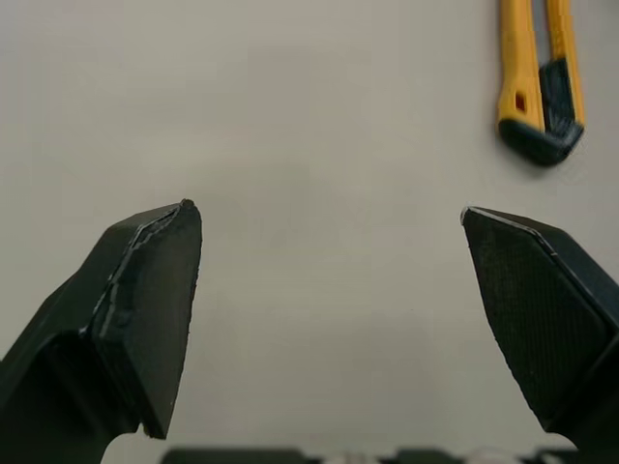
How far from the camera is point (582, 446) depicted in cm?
6.1

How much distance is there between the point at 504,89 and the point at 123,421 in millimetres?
197

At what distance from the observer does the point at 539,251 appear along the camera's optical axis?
68 millimetres

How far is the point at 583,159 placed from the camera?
167mm

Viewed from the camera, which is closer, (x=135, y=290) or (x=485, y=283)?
(x=135, y=290)

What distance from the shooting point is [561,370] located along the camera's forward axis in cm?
6.3

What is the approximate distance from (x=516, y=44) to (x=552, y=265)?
17.0 centimetres

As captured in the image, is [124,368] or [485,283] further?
[485,283]

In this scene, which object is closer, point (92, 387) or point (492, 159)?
point (92, 387)

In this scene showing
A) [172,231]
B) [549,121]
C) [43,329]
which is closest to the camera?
[43,329]

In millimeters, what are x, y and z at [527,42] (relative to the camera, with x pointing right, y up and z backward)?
(109, 95, -189)

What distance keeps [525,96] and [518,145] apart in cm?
2.5

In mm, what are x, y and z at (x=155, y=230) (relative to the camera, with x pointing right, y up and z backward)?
(-29, 0, -70)

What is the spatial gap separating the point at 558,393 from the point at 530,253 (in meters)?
0.024

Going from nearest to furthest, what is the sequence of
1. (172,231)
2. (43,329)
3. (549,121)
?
1. (43,329)
2. (172,231)
3. (549,121)

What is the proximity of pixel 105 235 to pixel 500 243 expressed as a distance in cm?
7.9

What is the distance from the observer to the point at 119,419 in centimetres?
6.2

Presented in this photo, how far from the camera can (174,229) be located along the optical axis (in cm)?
7.8

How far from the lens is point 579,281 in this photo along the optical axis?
61 millimetres

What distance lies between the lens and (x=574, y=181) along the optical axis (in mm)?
163

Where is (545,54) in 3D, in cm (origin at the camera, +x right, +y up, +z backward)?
(11.8, 8.8, -18.9)

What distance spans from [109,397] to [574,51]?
23.3 centimetres

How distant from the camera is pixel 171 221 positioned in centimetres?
7.7
